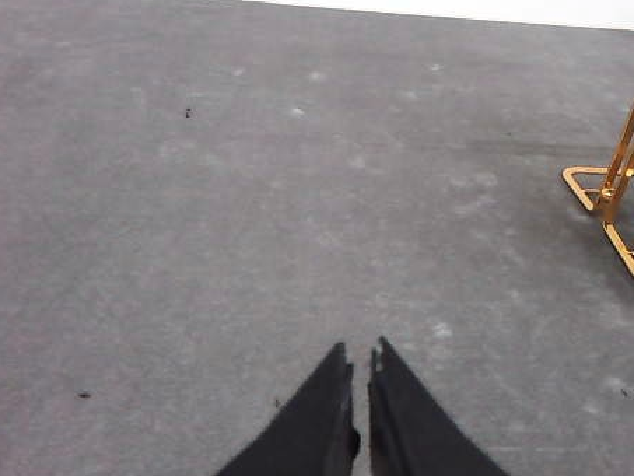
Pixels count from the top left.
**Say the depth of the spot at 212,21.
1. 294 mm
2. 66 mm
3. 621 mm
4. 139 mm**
3. 621 mm

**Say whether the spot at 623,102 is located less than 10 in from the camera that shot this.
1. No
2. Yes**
1. No

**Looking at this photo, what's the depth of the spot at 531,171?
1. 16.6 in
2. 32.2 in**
1. 16.6 in

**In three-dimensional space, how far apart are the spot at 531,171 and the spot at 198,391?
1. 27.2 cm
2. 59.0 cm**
1. 27.2 cm

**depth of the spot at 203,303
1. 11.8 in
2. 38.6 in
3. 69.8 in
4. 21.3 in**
1. 11.8 in

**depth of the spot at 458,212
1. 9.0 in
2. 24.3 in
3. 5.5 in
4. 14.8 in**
4. 14.8 in

